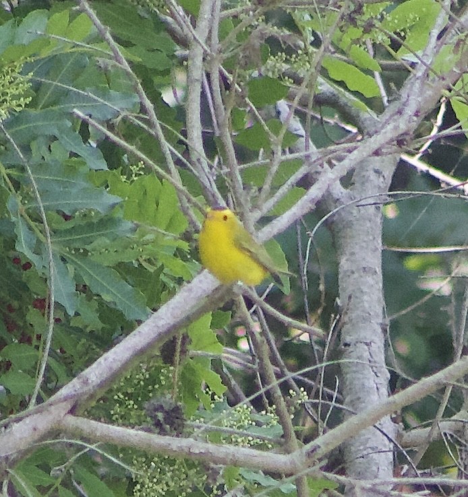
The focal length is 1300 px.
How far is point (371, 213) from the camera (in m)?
1.624
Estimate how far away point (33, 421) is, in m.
0.942
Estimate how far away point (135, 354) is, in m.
1.013
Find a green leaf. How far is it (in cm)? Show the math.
Position in the image: (69, 188)
Endpoints: (32, 174), (114, 205)
Size in the image = √((114 − 32)² + (205 − 174)²) = 88 px
True size ≈ 7.5 cm
Depth = focal length × true size / size in the image = 1300 × 7.5 / 88 = 110.8 cm
